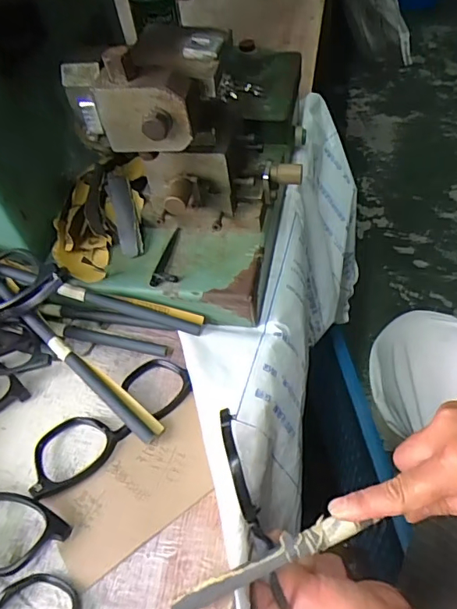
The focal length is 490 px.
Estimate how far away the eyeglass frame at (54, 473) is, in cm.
36.7
